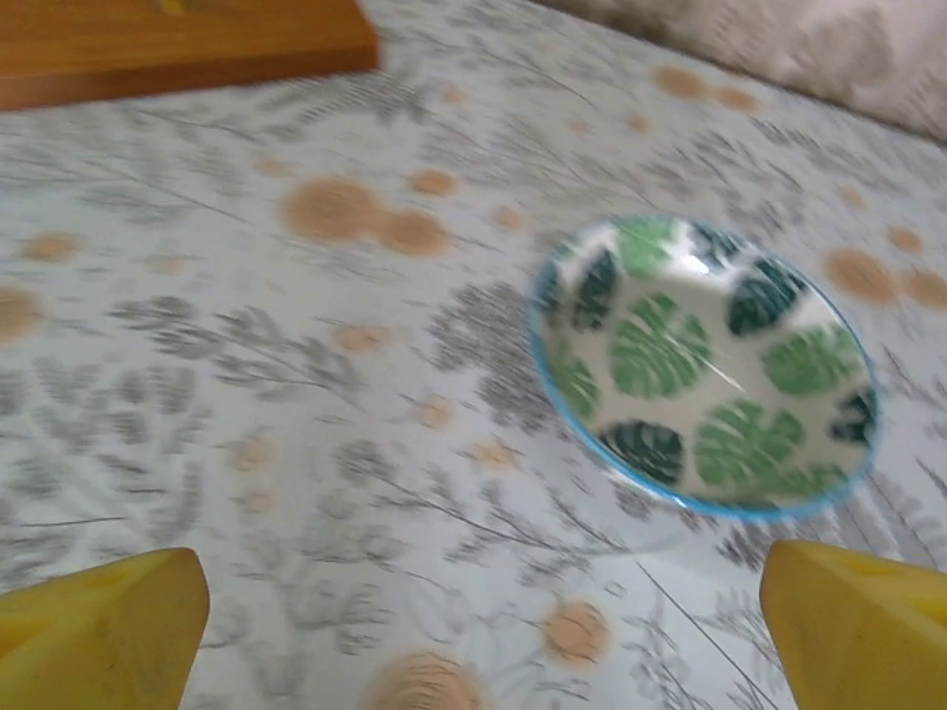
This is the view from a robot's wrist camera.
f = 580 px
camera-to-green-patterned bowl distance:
241 millimeters.
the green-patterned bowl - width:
119 millimeters.
